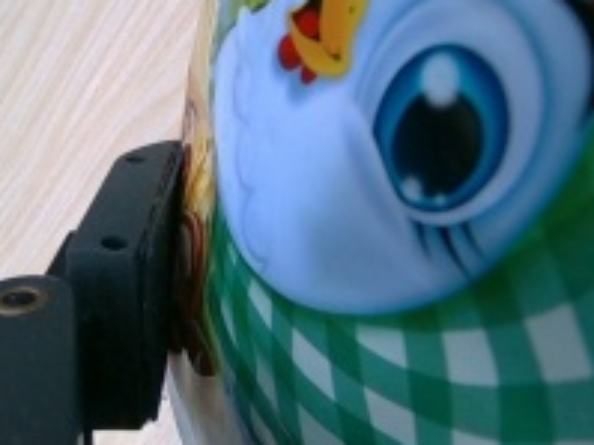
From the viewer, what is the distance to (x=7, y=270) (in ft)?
0.716

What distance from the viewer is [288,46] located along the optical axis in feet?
0.217

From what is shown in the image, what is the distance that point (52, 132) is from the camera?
0.763ft

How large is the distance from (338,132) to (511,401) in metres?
0.027

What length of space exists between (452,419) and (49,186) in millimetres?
195

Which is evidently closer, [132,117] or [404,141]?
[404,141]

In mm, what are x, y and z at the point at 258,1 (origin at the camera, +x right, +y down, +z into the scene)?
(-4, -24, 70)

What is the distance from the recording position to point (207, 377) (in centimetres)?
8.4

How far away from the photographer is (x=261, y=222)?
7.1cm

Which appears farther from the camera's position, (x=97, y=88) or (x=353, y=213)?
(x=97, y=88)

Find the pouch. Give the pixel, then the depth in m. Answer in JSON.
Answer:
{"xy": [529, 210], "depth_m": 0.050}

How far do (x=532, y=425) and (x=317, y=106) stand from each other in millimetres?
34

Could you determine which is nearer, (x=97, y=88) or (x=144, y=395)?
(x=144, y=395)

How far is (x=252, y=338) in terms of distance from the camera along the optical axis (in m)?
0.074

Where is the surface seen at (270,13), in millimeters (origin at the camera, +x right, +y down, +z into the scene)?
(-3, -22, 69)

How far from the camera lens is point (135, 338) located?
0.075 metres

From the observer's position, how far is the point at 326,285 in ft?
0.211
